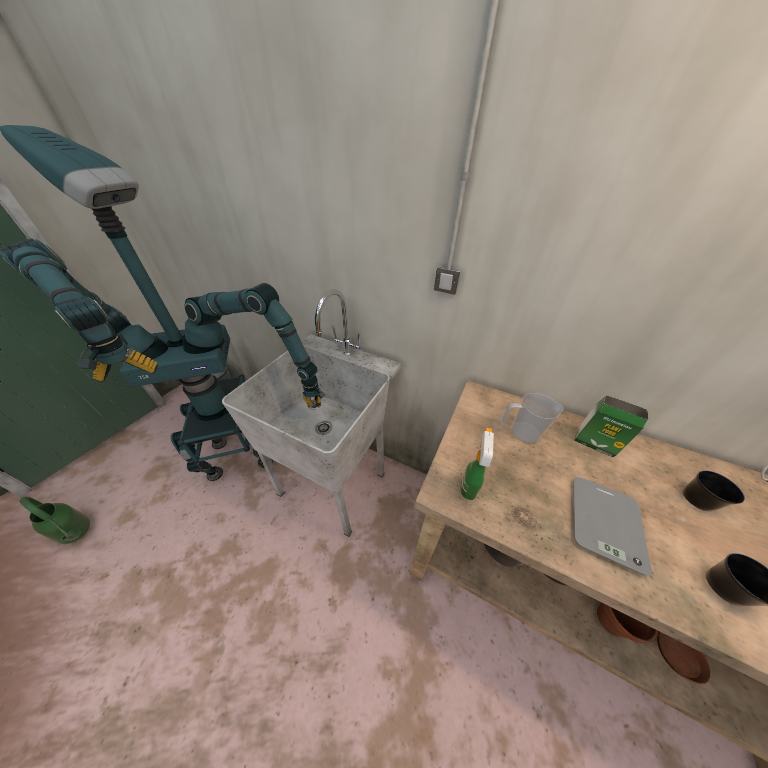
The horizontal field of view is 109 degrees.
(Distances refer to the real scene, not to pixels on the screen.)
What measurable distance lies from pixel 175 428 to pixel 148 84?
1942 mm

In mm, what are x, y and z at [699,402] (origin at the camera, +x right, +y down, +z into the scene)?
(1002, 59, 865)

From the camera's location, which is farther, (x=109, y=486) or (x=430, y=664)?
(x=109, y=486)

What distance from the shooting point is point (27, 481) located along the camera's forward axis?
1.679 meters

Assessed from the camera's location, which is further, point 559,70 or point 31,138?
point 31,138

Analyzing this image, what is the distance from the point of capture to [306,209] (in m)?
1.090

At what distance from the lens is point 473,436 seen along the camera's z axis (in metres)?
0.987

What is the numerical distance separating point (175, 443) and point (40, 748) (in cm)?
112.8

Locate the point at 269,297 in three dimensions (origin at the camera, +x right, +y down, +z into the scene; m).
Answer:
(-0.424, -0.321, 1.010)

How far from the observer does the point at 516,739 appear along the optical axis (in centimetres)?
102.7

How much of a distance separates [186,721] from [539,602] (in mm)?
1460

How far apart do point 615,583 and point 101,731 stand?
6.082 ft

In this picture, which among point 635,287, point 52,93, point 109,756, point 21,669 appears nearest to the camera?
point 635,287

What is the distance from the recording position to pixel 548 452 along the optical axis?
0.942 m

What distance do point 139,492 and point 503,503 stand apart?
2113 mm

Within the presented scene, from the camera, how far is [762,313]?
0.688 m

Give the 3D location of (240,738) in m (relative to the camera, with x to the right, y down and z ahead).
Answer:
(-0.536, 1.323, 1.017)

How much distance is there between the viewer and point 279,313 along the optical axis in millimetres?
1035

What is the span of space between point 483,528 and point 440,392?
68.9 centimetres

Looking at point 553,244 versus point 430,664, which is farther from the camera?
point 430,664

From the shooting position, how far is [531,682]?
44.75 inches

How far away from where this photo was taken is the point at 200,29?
2.906 feet

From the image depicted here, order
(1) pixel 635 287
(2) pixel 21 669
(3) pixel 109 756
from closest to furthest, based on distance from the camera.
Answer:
(1) pixel 635 287, (3) pixel 109 756, (2) pixel 21 669
